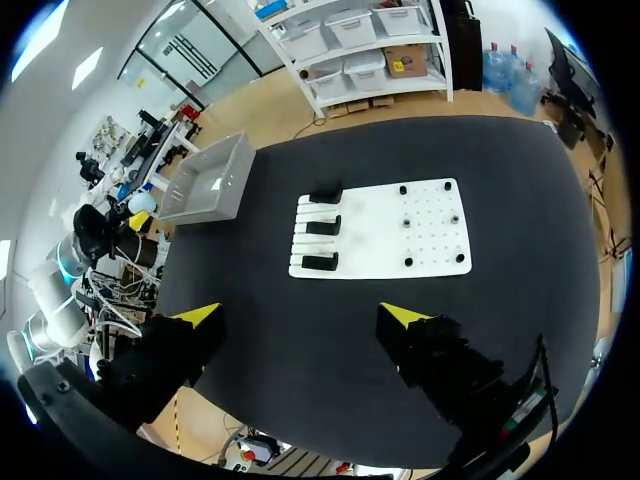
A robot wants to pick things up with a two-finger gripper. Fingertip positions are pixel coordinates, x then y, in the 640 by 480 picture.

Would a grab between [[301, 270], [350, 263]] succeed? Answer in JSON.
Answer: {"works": true}

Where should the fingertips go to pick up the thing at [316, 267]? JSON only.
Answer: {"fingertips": [[323, 277], [325, 252]]}

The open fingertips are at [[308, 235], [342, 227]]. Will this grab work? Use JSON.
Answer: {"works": false, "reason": "finger_hits_object"}

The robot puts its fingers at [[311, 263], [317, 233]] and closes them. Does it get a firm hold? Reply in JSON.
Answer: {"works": false, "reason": "finger_hits_object"}

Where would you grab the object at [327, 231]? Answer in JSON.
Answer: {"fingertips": [[326, 242], [328, 219]]}

